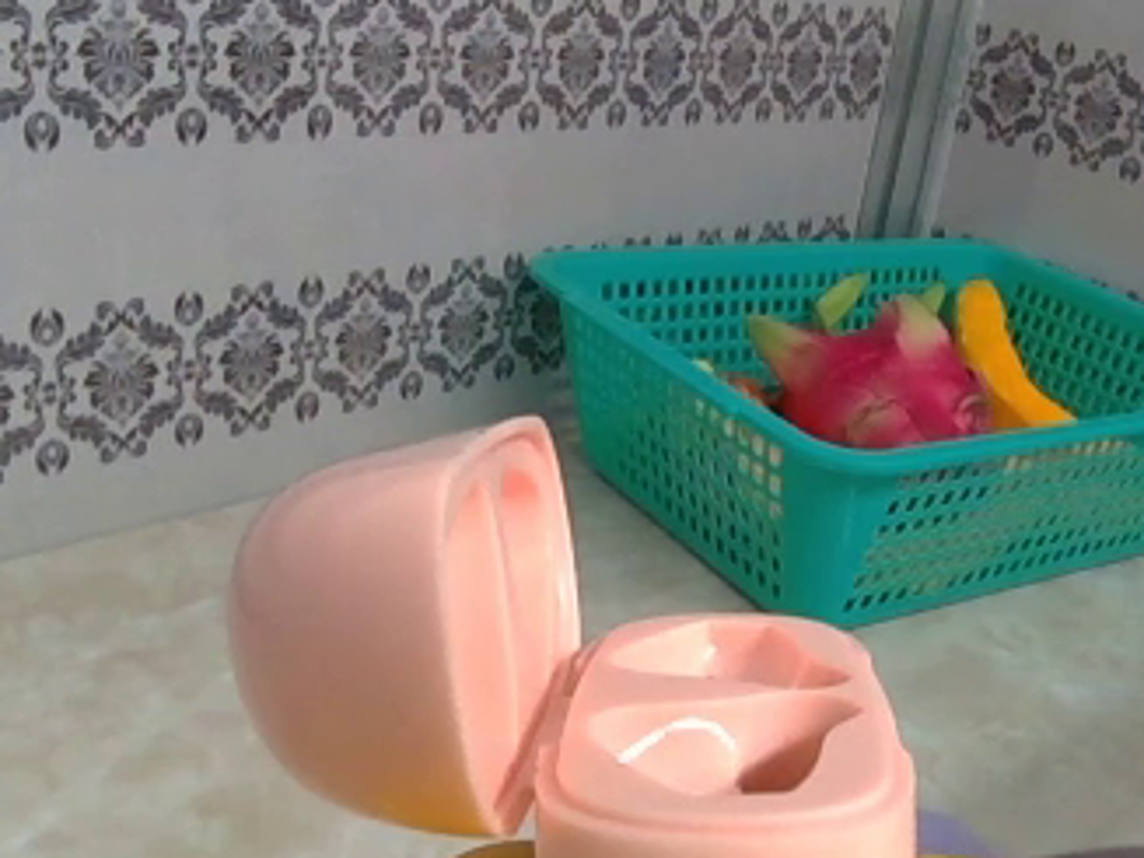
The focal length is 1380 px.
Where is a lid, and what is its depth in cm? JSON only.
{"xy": [404, 593], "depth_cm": 7.9}
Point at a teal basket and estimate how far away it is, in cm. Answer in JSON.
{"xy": [837, 534], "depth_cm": 56.0}
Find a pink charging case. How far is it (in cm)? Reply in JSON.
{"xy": [715, 768], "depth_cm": 7.8}
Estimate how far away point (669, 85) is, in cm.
74.5
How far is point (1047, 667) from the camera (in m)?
0.614
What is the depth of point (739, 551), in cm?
61.4
